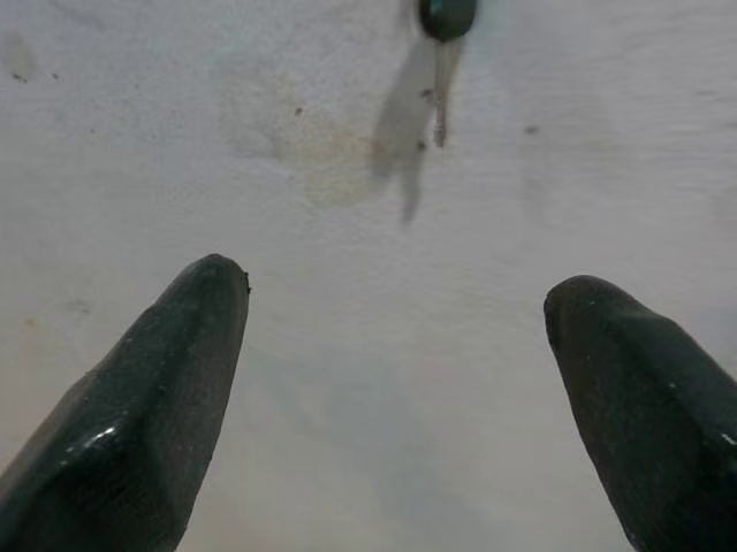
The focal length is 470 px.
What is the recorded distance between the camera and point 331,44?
205 millimetres

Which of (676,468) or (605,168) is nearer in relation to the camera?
(676,468)

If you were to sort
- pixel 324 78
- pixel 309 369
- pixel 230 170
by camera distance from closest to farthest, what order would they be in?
pixel 324 78
pixel 230 170
pixel 309 369

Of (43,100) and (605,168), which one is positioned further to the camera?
(43,100)

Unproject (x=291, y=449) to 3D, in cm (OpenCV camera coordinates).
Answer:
(-6.3, 15.6, 40.7)

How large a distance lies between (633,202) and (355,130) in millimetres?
131

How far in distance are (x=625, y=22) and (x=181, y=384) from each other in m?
0.193

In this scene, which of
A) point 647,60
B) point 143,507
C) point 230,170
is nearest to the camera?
point 143,507

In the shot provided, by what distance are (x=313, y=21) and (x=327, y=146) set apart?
5.6 cm

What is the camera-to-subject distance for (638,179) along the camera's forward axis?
201mm

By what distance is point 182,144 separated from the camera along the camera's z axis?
0.833 feet

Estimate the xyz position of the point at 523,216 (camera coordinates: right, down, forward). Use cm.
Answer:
(7.6, -2.5, 22.5)

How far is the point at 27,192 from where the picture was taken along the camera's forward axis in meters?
0.311

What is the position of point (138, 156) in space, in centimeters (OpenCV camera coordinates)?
(-12.8, -6.4, 26.7)

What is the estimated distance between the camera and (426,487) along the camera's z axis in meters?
0.383

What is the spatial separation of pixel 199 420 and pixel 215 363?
10 millimetres

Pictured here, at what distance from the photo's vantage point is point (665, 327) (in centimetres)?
7.4

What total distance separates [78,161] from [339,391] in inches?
8.84

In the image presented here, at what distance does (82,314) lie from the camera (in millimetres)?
376

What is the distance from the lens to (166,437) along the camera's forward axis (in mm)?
63

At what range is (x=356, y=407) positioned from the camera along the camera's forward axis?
34.7cm

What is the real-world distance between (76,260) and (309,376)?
0.612 ft

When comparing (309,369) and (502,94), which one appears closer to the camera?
(502,94)
